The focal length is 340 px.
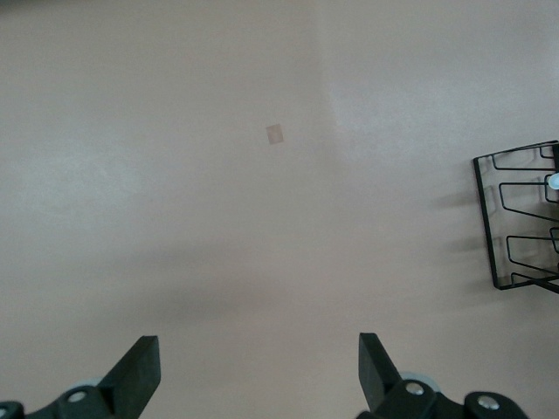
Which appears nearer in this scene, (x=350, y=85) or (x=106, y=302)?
(x=350, y=85)

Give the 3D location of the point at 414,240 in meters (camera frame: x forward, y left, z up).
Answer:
(0.565, -0.221, -0.046)

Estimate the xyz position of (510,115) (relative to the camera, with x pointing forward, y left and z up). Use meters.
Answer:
(0.541, -0.368, 0.158)

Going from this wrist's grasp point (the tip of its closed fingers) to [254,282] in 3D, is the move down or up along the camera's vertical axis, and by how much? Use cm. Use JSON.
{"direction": "down", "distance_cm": 5.6}

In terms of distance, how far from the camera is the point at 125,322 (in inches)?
23.29

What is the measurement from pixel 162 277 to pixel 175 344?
0.123m

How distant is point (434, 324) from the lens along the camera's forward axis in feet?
1.893

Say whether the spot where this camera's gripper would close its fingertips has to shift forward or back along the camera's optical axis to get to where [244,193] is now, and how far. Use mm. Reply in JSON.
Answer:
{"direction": "forward", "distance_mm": 400}

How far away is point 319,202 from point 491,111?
314 mm

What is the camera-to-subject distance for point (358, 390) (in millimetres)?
592

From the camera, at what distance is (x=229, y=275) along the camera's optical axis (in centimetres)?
57.9

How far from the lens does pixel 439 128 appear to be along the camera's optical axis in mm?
546

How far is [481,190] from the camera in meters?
0.552

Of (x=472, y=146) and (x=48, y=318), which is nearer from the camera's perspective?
(x=472, y=146)

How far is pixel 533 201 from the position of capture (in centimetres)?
55.2

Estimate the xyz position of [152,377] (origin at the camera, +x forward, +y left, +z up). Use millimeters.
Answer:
(143, 55, -70)

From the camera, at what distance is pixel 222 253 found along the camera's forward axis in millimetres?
575

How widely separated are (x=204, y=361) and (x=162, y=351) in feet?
0.251

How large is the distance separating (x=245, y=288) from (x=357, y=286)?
0.625 ft

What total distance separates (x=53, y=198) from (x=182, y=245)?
23.5cm

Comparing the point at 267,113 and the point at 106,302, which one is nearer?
the point at 267,113

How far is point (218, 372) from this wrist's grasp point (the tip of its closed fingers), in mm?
494

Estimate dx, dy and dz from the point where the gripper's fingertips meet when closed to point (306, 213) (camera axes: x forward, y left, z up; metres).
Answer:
(0.401, -0.050, 0.062)

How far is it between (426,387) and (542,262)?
23.75 inches

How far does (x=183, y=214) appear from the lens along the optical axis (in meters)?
0.571
